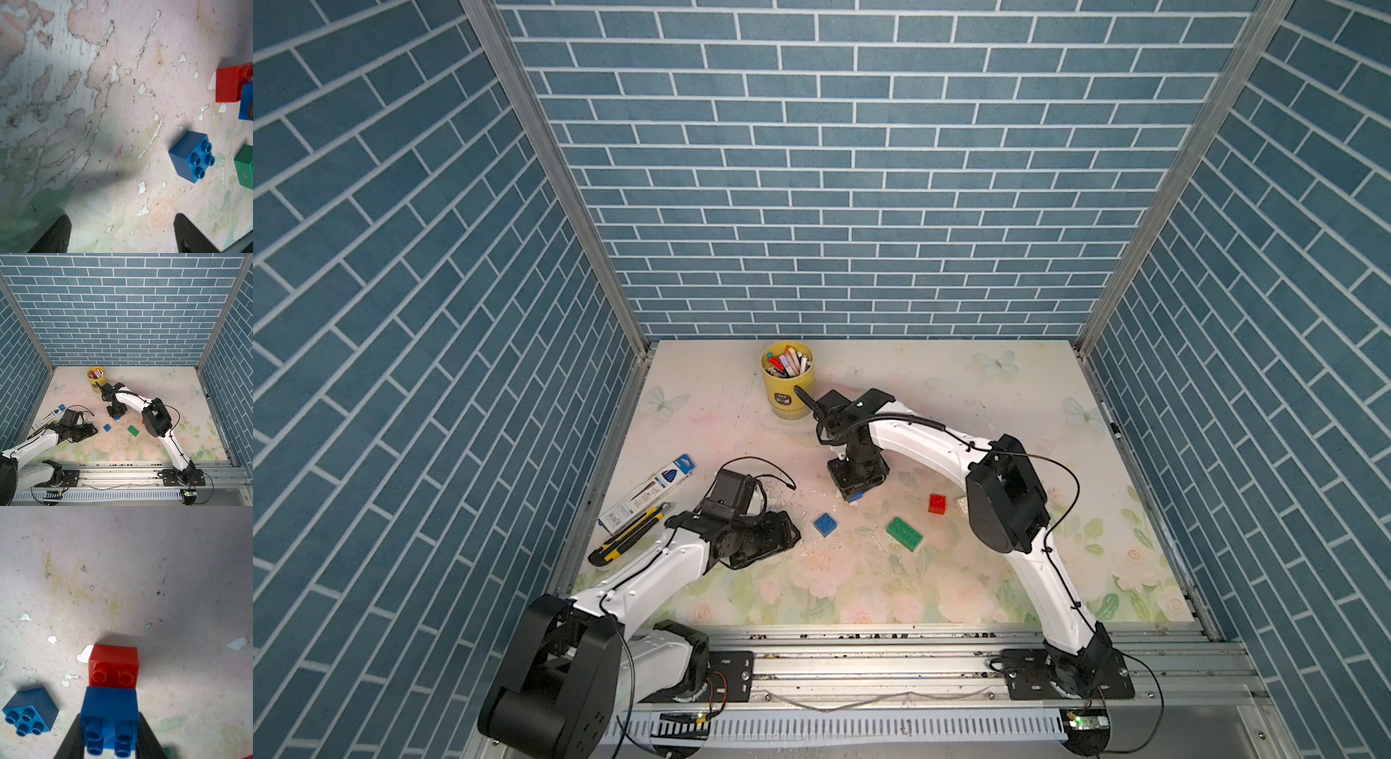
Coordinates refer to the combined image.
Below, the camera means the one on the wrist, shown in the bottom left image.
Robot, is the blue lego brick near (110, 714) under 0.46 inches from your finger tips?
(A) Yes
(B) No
B
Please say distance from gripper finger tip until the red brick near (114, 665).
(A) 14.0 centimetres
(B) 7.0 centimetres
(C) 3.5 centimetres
C
